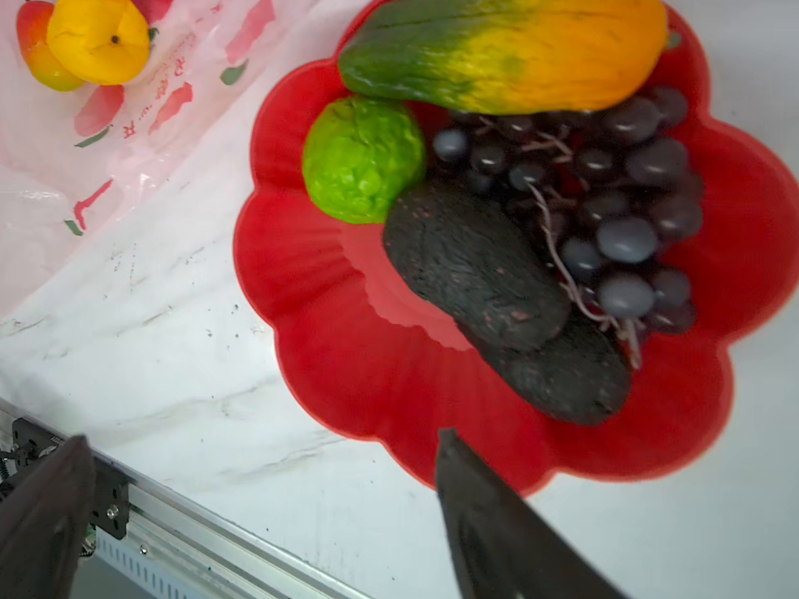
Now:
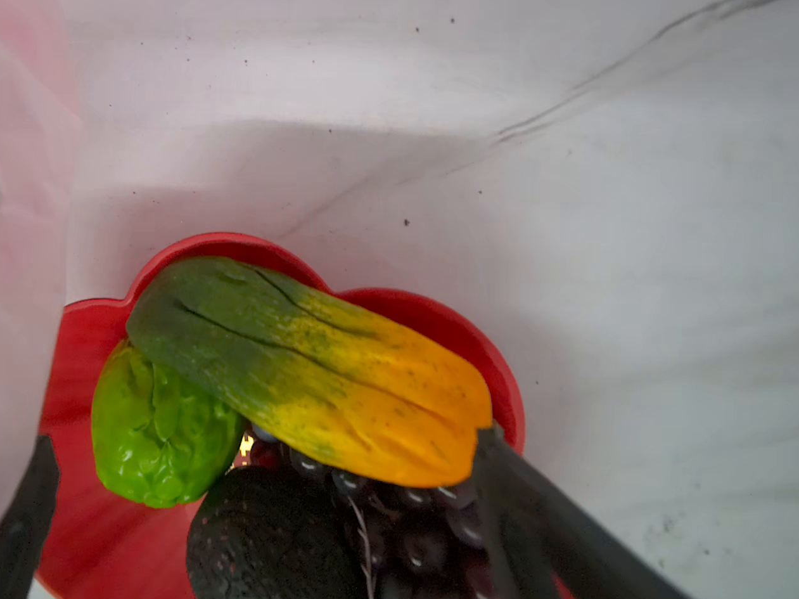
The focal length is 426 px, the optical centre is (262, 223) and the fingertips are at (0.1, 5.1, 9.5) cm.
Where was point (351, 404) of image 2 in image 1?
[533, 22]
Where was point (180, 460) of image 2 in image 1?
[379, 157]
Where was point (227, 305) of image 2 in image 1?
[421, 8]
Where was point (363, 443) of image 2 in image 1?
[545, 44]
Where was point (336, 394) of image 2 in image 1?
[519, 21]
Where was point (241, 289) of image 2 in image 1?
out of view
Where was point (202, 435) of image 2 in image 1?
[395, 144]
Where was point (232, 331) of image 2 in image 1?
[426, 21]
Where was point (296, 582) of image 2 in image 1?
[481, 224]
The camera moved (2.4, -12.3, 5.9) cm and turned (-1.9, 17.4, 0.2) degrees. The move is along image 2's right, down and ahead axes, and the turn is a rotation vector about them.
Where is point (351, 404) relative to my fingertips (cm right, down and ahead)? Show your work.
Same point in image 1: (533, 22)
Lens distortion: small, but non-square pixels can throw off triangulation
Depth by eye ≈ 11.9 cm
Right of the camera ≈ 2.5 cm
Down from the camera ≈ 4.7 cm
Offset = (right, down, depth) − fingertips = (2.5, 4.7, 11.9) − (0.1, 5.1, 9.5) = (2.4, -0.4, 2.4) cm
If I closed now, would that point be between the fingertips? no
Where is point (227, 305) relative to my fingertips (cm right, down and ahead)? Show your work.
Same point in image 1: (421, 8)
Lens distortion: small, but non-square pixels can throw off triangulation
Depth by eye ≈ 14.4 cm
Right of the camera ≈ -1.2 cm
Down from the camera ≈ 2.6 cm
Offset = (right, down, depth) − fingertips = (-1.2, 2.6, 14.4) − (0.1, 5.1, 9.5) = (-1.3, -2.5, 4.9) cm
If I closed now, would that point be between the fingertips? no
